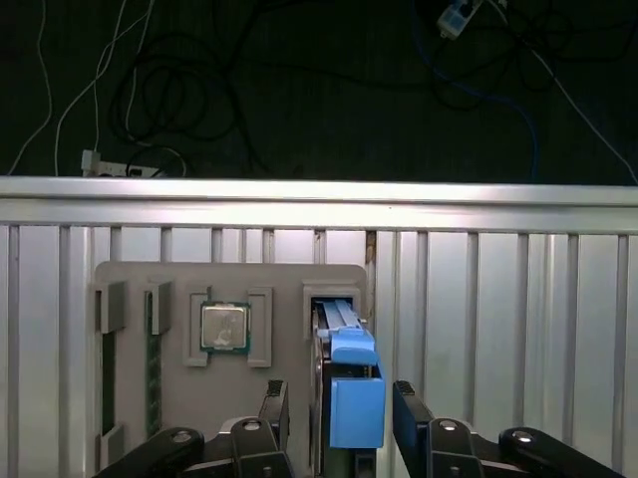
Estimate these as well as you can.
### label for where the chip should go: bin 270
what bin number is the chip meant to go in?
bin 270

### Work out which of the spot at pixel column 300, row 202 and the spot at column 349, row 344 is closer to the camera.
The spot at column 349, row 344.

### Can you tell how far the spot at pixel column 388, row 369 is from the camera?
308 mm, roughly.

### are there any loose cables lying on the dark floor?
yes, several

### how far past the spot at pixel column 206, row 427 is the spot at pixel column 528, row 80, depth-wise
The spot at pixel column 528, row 80 is 833 mm farther back.

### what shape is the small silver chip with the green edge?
roughly square

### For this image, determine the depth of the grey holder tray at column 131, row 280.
Depth: 296 mm.

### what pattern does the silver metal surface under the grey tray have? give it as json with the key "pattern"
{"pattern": "parallel grooves"}

